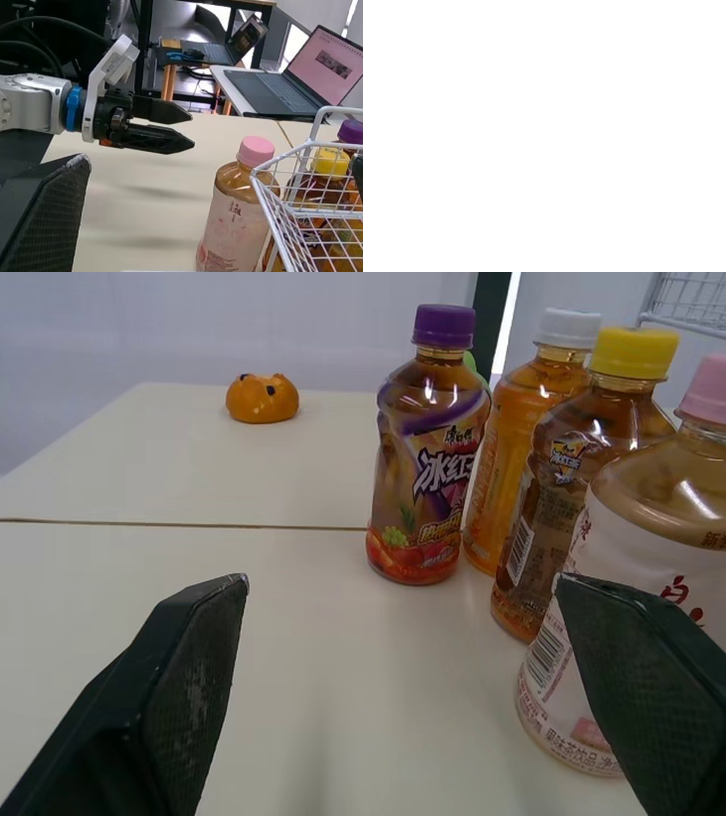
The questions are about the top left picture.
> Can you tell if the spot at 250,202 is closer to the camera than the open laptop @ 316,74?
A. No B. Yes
B
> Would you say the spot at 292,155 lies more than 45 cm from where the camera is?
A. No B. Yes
A
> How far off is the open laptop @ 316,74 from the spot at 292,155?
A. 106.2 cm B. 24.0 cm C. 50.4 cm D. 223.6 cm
A
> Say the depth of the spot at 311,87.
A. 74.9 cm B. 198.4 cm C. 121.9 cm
C
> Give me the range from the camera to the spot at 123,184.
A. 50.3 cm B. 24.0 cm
A
